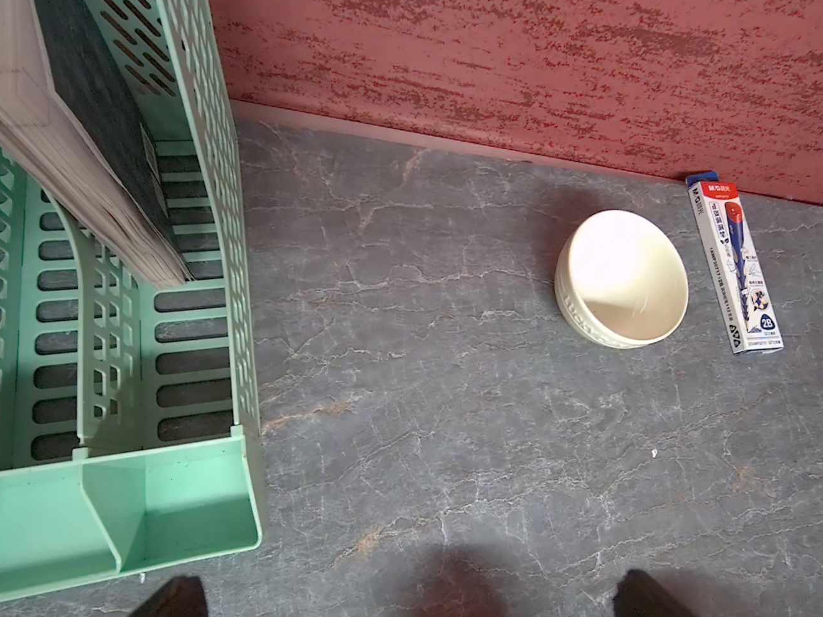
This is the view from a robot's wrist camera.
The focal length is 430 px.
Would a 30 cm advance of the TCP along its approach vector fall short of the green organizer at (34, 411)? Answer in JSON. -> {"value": false}
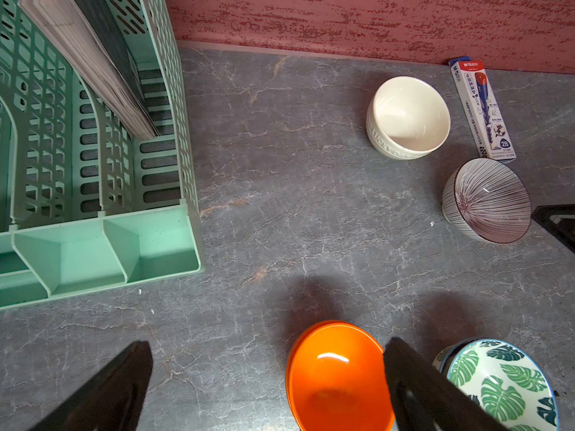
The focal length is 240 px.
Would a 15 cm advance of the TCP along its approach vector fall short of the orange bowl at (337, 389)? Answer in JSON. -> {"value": false}
